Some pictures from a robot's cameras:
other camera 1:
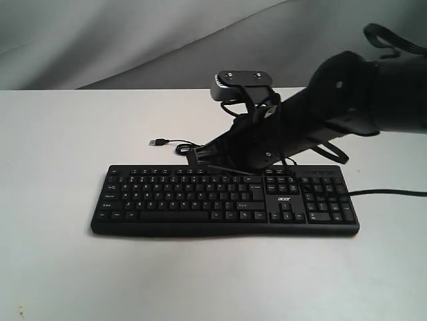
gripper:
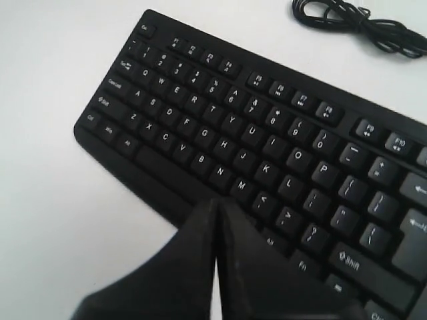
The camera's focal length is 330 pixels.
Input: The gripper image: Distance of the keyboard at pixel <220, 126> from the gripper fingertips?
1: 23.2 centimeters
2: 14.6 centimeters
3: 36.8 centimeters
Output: 2: 14.6 centimeters
